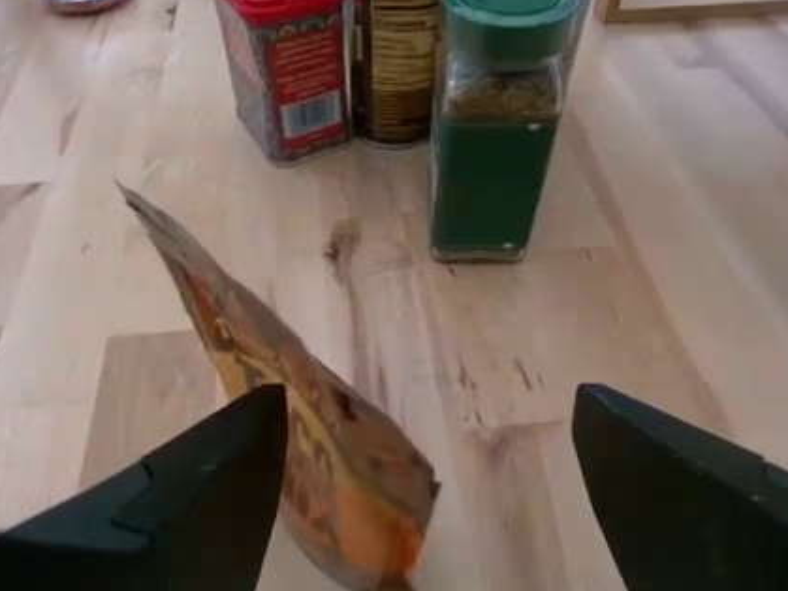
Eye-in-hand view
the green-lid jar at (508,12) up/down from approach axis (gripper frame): Up: 7.7 cm
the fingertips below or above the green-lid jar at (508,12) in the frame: Below
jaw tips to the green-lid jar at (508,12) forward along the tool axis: 12.4 cm
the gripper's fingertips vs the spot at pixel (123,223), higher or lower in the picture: Lower
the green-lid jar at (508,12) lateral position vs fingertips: Right: 3.1 cm
